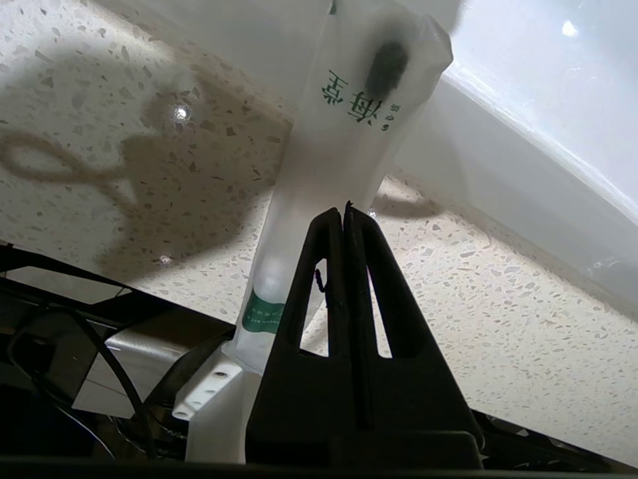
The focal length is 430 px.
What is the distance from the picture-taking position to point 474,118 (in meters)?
0.27

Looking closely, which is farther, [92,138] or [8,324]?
[8,324]

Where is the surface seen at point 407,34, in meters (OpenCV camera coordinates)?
(0.023, -0.054, 0.116)

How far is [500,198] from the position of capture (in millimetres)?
230

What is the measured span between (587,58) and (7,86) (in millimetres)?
298

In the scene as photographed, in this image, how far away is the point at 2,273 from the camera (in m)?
0.27

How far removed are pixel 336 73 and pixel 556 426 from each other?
33.6cm

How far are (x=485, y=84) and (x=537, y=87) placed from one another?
0.113 ft

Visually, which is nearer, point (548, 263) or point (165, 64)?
point (165, 64)

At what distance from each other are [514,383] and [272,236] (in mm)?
206

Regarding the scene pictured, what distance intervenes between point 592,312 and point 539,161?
0.383 ft

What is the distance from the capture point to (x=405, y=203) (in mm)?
176

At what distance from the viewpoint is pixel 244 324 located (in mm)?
214

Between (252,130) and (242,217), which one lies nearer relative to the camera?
(252,130)

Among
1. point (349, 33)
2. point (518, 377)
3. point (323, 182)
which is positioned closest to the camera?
point (349, 33)

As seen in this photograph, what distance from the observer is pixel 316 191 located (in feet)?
0.50

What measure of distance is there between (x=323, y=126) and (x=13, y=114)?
0.11 m

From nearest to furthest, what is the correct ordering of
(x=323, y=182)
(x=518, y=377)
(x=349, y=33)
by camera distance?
(x=349, y=33)
(x=323, y=182)
(x=518, y=377)

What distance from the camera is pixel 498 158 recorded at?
0.869 ft

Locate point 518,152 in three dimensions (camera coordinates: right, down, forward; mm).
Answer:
(130, -57, 287)

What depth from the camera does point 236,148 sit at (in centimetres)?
15.7

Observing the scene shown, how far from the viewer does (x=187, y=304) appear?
23.0 cm

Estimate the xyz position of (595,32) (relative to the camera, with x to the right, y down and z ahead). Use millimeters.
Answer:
(160, -119, 255)
